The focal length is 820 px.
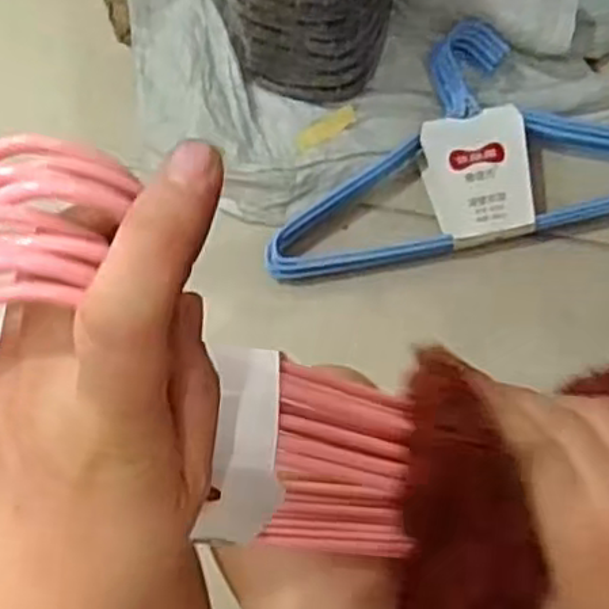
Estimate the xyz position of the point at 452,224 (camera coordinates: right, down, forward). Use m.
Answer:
(0.152, -0.078, 0.879)

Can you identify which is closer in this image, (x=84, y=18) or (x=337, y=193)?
(x=337, y=193)

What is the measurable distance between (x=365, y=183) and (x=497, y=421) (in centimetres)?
59.5

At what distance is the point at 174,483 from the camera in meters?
0.218

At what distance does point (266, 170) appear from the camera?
0.909 metres

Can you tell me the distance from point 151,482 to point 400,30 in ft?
2.709

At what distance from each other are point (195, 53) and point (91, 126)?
0.140 metres

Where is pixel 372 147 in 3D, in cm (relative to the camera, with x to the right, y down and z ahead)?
(7.1, -16.2, 91.6)

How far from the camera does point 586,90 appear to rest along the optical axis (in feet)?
3.081

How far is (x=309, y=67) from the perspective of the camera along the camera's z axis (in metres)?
0.877

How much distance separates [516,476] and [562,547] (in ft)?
0.101

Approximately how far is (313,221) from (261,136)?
0.120 m

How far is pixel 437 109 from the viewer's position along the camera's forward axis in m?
0.930

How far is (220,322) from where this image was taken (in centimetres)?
90.4

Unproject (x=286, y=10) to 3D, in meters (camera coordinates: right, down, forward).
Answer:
(-0.017, -0.268, 0.822)

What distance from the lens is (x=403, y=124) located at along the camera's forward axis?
92.6cm

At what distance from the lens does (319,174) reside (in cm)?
90.5

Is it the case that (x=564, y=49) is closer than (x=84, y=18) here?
Yes

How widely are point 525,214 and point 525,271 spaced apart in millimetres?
57

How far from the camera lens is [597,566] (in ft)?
0.944
